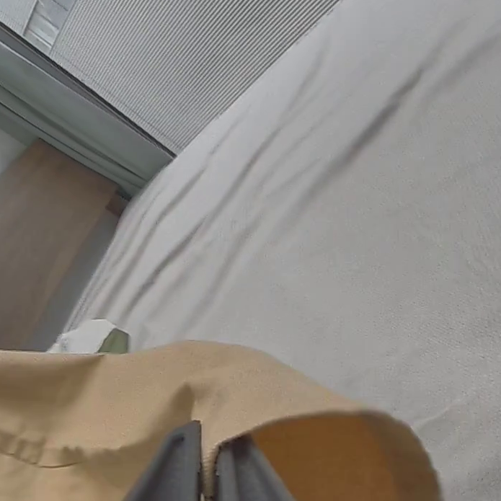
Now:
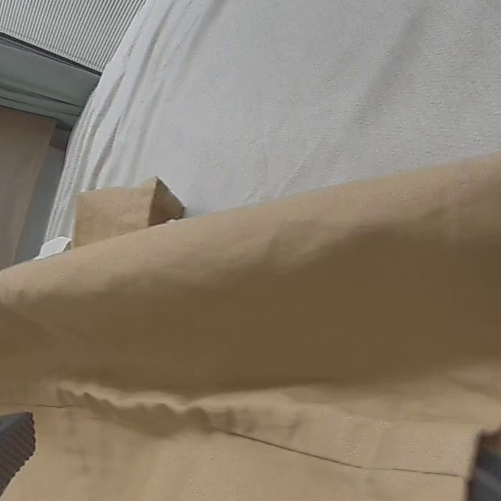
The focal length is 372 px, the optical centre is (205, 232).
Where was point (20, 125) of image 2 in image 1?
[82, 181]
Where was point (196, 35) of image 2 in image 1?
[311, 181]
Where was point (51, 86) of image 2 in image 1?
[122, 152]
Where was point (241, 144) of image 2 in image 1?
[367, 346]
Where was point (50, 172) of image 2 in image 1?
[100, 236]
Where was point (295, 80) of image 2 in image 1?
[444, 306]
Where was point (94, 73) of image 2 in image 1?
[168, 152]
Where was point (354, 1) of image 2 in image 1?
out of view
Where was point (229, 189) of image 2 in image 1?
[347, 390]
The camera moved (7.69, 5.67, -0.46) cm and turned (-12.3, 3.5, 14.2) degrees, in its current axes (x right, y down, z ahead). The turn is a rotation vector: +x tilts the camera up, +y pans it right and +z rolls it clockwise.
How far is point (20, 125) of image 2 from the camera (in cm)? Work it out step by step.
Same point in image 1: (82, 181)
Lens distortion: too large to triangulate
Depth by eye ≈ 132.3 cm
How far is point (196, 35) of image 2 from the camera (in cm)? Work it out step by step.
Same point in image 1: (311, 181)
Lens distortion: too large to triangulate
Depth by eye ≈ 39.5 cm
